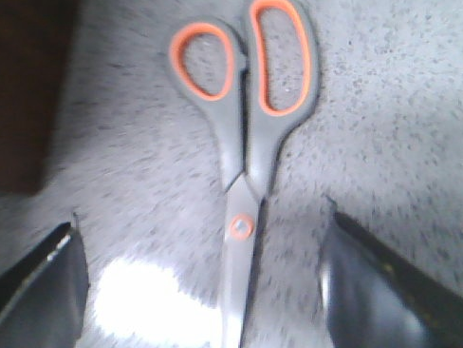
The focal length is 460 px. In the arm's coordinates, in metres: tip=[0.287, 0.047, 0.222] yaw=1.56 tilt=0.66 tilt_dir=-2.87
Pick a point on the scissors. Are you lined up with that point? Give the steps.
Scissors: at (247, 118)
Going straight down, the gripper lands at: (249, 251)
Gap right in the picture ≈ 0.002 m
Gap up in the picture ≈ 0.065 m
Picture right, in the arm's axes = (cos(yaw), sin(yaw)) = (cos(1.56), sin(1.56)) = (0.011, 1.000)
Picture up, in the arm's axes = (-sin(yaw), cos(yaw)) = (-1.000, 0.011)
Move = gap right * picture right + gap up * picture up = 0.002 * (0.011, 1.000) + 0.065 * (-1.000, 0.011) = (-0.065, 0.003) m
Target = tip + move = (0.287, 0.047) + (-0.065, 0.003) = (0.222, 0.050) m
Length of the move = sqrt((-0.065)^2 + 0.003^2) = 0.065 m
Lined up (within 0.02 m)? 0.065 >= 0.02, so no
